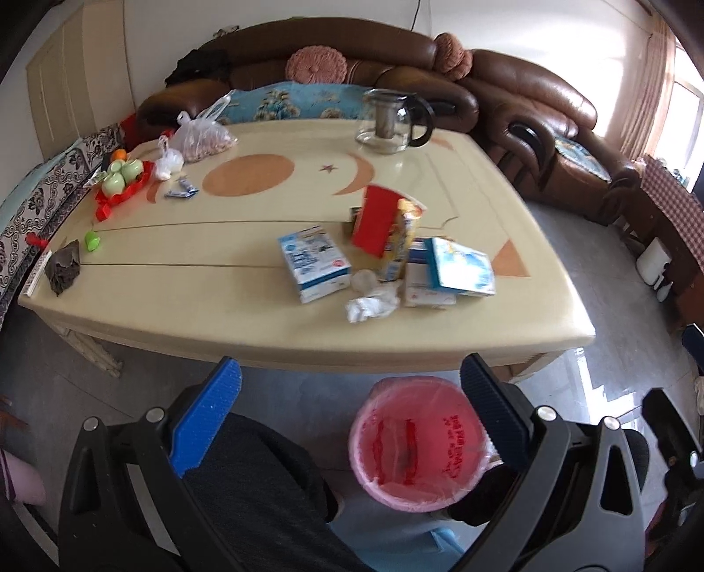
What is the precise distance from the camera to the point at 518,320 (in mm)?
330

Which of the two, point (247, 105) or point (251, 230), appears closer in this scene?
point (251, 230)

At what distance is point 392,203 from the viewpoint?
12.59 inches

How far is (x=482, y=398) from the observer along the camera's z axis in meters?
0.088

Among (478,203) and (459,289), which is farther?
(478,203)

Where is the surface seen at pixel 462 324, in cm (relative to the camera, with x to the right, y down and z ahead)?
(14.1, 5.2, 32.3)

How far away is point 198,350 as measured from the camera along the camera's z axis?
0.975 ft

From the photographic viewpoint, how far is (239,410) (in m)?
0.650

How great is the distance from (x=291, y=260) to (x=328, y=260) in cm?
4.4

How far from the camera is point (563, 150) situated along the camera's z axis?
3.627 feet

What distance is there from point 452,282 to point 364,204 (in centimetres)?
14.9

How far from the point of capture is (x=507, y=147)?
1.139 m

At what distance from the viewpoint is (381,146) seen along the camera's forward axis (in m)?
0.589

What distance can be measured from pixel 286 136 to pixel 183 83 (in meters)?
1.212

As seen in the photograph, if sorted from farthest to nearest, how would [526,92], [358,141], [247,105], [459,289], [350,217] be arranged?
[526,92]
[247,105]
[358,141]
[350,217]
[459,289]

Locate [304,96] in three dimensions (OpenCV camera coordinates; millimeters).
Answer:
(-237, -932, 1102)

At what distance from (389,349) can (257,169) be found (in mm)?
480
